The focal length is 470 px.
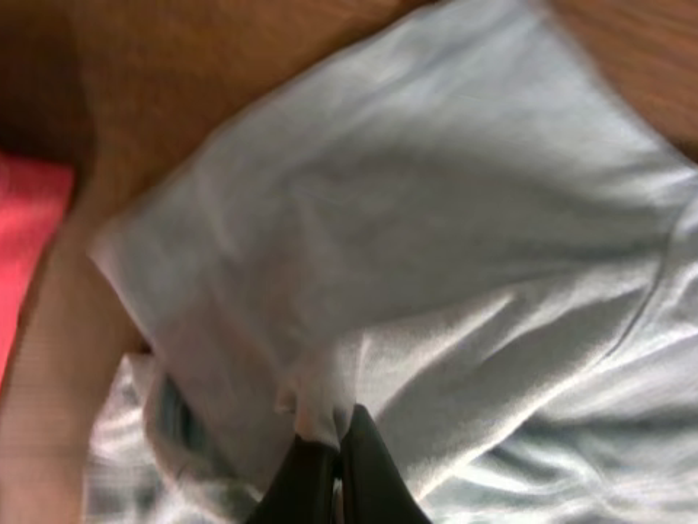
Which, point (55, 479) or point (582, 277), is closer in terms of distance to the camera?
point (55, 479)

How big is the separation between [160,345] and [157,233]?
0.125ft

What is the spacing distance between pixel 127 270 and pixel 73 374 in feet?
0.141

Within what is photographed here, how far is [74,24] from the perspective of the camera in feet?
0.397

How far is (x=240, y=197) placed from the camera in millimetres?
153

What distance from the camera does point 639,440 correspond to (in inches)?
9.20

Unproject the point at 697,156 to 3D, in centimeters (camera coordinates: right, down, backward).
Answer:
(14.9, -4.5, -20.2)

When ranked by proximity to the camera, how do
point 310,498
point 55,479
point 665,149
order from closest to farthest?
1. point 310,498
2. point 55,479
3. point 665,149

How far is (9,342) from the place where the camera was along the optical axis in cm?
14.1

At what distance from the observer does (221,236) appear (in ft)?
0.509

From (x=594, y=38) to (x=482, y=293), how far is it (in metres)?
0.099

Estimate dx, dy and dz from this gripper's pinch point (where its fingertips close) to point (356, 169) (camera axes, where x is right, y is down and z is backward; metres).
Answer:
(0.005, -0.066, -0.067)

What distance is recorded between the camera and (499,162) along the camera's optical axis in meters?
0.176

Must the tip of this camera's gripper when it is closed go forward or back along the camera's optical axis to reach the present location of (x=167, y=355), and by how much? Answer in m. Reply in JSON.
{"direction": "forward", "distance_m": 0.063}

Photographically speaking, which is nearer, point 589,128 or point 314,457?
point 314,457

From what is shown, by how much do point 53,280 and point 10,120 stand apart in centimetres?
4.8

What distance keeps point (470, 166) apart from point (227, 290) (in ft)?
0.320

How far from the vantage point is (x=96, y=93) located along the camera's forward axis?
0.128 meters

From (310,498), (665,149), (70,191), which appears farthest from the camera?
(665,149)

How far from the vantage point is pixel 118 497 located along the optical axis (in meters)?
0.174

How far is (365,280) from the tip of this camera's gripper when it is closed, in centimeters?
8.2

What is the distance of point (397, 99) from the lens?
0.514ft

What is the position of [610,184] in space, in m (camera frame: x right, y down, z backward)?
(0.106, -0.032, -0.192)

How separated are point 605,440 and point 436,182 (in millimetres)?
159

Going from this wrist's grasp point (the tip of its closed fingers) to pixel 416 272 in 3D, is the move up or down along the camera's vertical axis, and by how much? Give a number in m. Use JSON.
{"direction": "up", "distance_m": 0.030}

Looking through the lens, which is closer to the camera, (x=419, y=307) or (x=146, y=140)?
(x=146, y=140)

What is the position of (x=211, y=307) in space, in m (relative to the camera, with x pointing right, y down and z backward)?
(-0.046, 0.015, -0.159)
